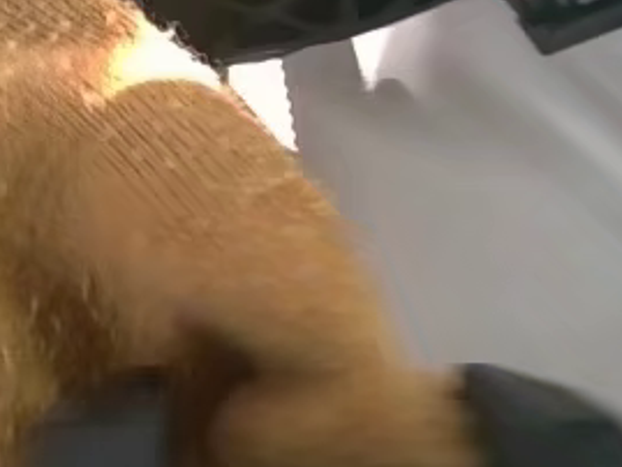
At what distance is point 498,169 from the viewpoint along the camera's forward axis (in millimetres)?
168

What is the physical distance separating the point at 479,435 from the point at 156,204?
0.128 feet

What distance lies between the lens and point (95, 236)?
3.72 inches

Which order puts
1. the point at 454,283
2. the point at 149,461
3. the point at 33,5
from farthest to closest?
1. the point at 454,283
2. the point at 33,5
3. the point at 149,461

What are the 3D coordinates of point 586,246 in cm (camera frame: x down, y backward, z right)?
(0.3, -16.8, 4.9)

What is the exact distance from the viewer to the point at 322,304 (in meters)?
0.088

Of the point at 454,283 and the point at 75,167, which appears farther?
the point at 454,283

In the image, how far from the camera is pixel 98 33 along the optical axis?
0.105m

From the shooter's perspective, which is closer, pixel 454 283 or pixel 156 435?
pixel 156 435

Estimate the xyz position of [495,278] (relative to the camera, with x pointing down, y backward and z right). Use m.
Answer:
(0.008, -0.154, 0.030)

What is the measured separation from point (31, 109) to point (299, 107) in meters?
0.063

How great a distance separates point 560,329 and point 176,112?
0.086 meters

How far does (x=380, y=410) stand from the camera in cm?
8.7

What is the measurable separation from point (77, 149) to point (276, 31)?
0.044m

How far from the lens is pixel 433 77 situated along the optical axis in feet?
0.570

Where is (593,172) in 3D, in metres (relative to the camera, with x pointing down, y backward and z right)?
(-0.011, -0.180, 0.053)

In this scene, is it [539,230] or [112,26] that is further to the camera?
[539,230]

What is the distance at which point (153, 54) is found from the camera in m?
0.104

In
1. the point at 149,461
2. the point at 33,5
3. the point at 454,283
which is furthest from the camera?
the point at 454,283

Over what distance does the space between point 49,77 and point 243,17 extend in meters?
0.035

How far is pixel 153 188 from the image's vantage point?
3.61 inches

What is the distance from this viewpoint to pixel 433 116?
0.551 feet
